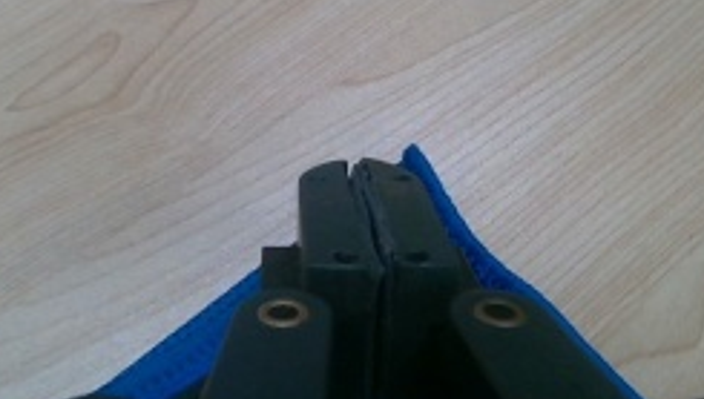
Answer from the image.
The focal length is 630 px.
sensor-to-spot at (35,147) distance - 0.155 m
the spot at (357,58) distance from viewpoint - 0.181 m
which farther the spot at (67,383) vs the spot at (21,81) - the spot at (21,81)
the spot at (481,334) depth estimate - 0.071 m
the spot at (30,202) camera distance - 0.150 m
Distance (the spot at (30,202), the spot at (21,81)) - 0.036 m
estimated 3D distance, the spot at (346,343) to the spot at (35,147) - 0.115 m
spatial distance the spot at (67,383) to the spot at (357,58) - 0.115 m
